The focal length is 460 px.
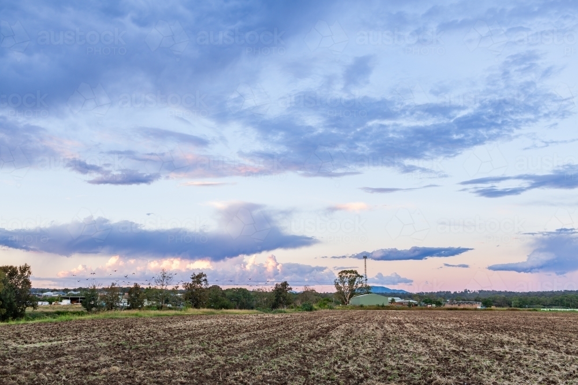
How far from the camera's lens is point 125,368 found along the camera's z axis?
16922mm

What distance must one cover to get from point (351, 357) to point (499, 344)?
479 inches

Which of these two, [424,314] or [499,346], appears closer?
[499,346]

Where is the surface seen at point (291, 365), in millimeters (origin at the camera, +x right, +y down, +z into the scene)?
(80, 6832, 18125)

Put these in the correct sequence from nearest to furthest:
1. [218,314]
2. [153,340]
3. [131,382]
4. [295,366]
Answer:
[131,382]
[295,366]
[153,340]
[218,314]

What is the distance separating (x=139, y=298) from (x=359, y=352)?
62639mm

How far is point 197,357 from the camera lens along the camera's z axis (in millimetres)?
19969

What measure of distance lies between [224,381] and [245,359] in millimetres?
4507

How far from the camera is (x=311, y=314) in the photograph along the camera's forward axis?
242 ft

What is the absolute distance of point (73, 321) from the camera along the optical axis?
40906 millimetres

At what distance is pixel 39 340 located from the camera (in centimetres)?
2541

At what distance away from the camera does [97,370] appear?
16578 millimetres

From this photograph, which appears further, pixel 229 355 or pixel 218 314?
pixel 218 314

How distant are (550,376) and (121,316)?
143ft

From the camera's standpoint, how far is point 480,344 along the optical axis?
27.6m

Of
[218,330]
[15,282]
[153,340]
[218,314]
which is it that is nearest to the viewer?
[153,340]

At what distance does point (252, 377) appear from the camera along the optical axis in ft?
50.9

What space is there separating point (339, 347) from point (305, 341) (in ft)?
9.38

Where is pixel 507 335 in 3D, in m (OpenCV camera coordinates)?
(16.46, 10.79, 34.50)

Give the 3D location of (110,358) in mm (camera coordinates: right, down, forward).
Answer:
(-7463, 6943, 19188)

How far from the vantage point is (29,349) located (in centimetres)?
2145

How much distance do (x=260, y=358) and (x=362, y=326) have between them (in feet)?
77.9
